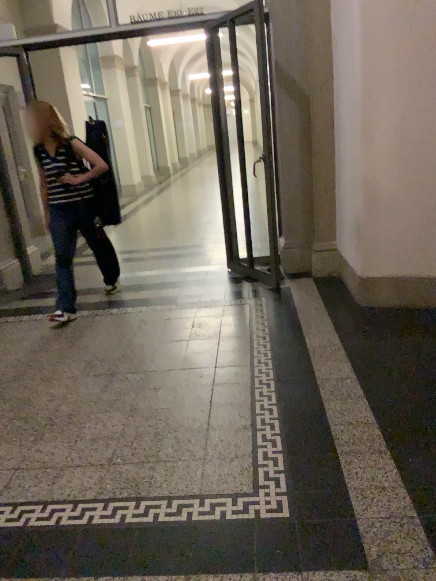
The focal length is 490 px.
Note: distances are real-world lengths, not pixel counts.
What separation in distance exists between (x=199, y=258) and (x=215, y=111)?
4.66 feet

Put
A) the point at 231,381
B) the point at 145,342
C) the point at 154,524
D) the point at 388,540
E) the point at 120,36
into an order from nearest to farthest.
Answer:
1. the point at 388,540
2. the point at 154,524
3. the point at 231,381
4. the point at 145,342
5. the point at 120,36

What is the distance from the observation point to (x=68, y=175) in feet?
12.4

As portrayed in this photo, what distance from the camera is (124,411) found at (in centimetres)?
242

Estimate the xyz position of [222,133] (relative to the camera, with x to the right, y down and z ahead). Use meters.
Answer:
(0.05, -1.36, 4.40)

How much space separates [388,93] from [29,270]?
3402 millimetres

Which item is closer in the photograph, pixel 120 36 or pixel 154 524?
pixel 154 524

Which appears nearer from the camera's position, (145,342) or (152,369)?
(152,369)

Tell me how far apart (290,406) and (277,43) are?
303 centimetres

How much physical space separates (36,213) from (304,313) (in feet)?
8.50

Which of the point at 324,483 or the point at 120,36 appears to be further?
the point at 120,36

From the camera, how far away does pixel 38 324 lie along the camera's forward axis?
12.2ft

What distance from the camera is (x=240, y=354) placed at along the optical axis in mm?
2875

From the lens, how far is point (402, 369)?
98.3 inches

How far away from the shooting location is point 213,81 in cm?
437

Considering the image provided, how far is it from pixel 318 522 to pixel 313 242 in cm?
286

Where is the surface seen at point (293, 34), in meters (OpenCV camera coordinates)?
(0.60, -1.97, 3.83)

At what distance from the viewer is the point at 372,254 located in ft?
10.8

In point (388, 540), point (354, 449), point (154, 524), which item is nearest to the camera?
point (388, 540)

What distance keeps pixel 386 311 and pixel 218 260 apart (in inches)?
76.3

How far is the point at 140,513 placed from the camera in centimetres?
174

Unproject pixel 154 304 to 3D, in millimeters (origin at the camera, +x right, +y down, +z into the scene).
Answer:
(-496, 159, 3859)

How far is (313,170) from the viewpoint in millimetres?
4039
